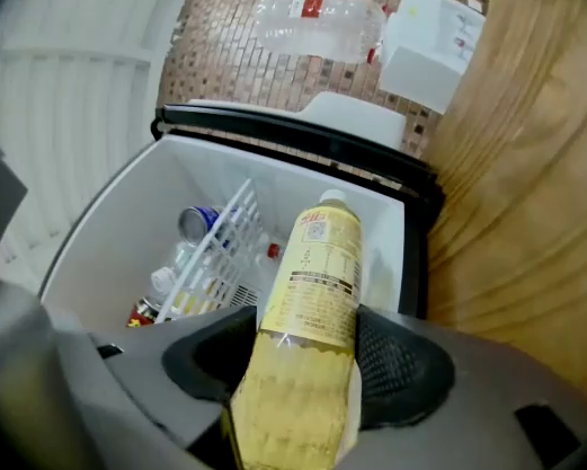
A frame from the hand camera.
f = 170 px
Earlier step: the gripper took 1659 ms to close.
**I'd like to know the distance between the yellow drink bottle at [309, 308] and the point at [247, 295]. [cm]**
29.8

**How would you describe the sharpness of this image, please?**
Slightly soft and blurry.

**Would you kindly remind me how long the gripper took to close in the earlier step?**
The gripper took 1659 ms to close.

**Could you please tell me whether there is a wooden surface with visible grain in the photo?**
Yes, there is a wooden surface with visible grain on the right.

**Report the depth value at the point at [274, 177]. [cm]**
26.4

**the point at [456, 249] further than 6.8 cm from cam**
Yes.

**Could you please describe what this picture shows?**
A gripper holds a bottle with a yellow label over an open white container that has a white grid divider and some drink cans and bottles inside.

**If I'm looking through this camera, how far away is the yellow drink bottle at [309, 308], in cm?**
8.0

